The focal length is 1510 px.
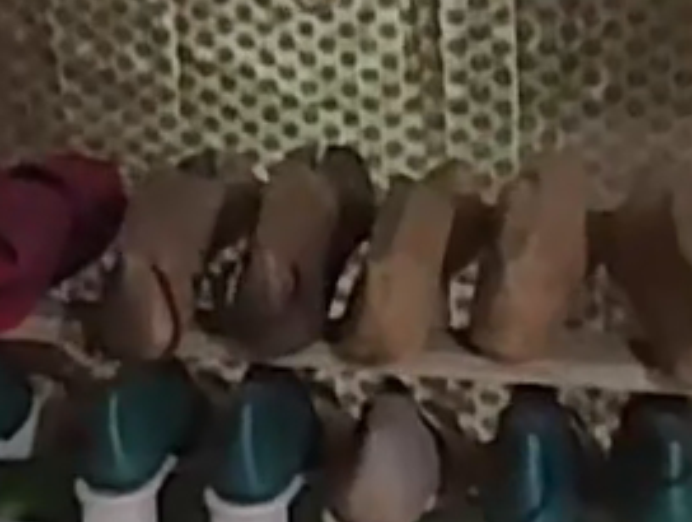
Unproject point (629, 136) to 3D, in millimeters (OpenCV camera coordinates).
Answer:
(228, -101, 1234)

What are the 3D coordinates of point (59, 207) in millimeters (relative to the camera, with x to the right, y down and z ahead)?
(-201, -37, 1050)

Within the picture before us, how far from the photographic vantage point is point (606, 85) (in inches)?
48.07

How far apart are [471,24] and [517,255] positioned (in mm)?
369

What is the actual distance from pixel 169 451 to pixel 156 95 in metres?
0.341

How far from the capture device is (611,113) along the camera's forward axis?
1.230 meters

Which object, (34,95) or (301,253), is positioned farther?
(34,95)

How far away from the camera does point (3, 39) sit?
132.7 centimetres

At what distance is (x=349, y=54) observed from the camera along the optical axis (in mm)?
1261

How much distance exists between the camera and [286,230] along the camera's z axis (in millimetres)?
956

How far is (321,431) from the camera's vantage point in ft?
3.728

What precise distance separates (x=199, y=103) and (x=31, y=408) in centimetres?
30.1

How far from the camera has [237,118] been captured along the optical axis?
1.304 metres

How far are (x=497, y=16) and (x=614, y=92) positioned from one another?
0.366 ft

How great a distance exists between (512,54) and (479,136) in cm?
7.5

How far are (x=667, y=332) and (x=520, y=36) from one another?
0.378 m

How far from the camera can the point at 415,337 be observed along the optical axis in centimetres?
93.8

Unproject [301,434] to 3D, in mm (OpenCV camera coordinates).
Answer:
(-33, 125, 1111)

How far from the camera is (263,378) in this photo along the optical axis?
1092 mm
